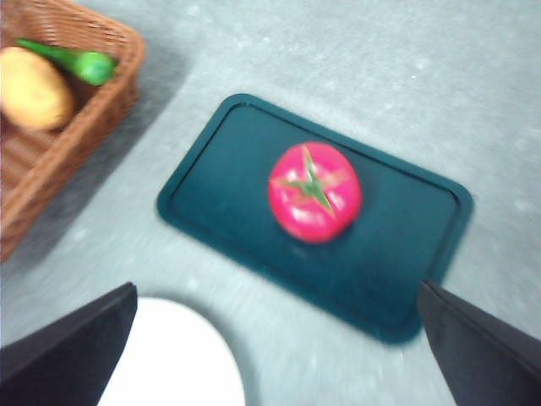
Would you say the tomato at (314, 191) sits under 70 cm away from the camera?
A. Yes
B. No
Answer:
A
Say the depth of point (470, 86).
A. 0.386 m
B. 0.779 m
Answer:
A
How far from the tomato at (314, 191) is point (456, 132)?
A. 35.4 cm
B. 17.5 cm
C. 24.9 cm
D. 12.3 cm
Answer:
B
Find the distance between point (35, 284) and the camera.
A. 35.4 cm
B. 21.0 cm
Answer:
A
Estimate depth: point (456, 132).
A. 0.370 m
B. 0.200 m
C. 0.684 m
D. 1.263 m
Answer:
A
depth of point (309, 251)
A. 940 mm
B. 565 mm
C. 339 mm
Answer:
C
